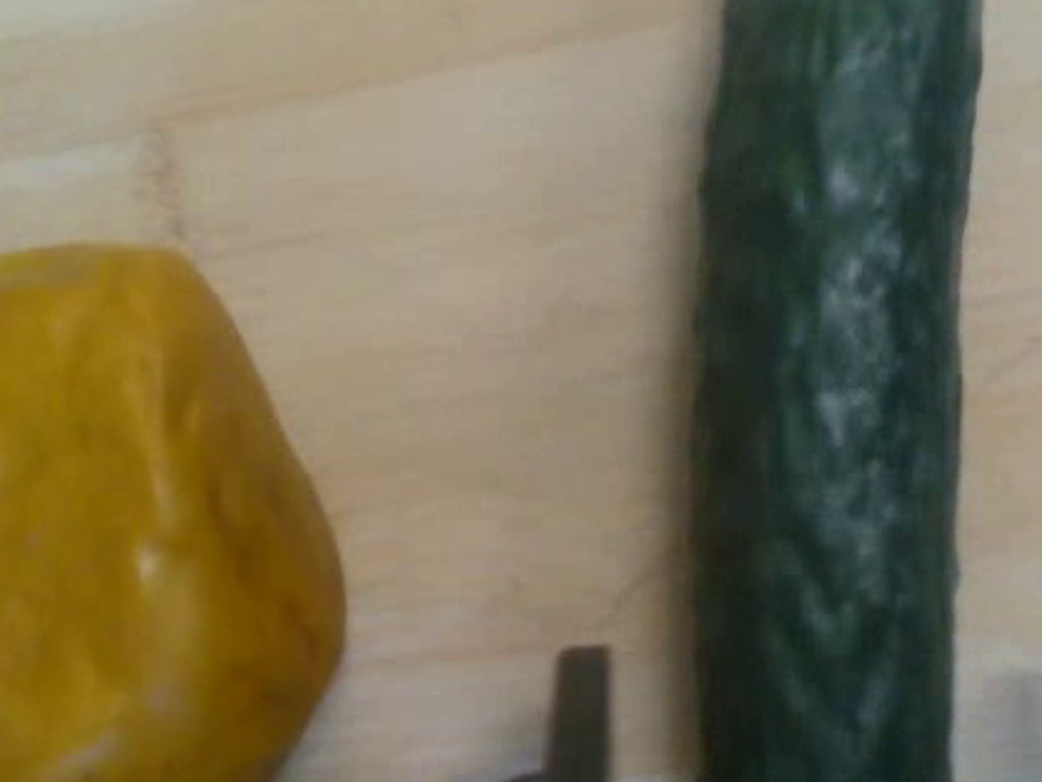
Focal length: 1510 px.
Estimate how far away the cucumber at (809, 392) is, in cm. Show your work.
Real span: about 3.7 cm
Edges: (698, 388), (961, 399)
Apparent span = sqrt((961 - 698)^2 + (399 - 388)^2) = 263 px
Distance from the camera = focal length * real span / apparent span = 1510 * 3.7 / 263 = 21.2 cm
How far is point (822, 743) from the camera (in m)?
0.196
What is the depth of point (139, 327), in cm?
21.0
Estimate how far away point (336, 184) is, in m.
0.259
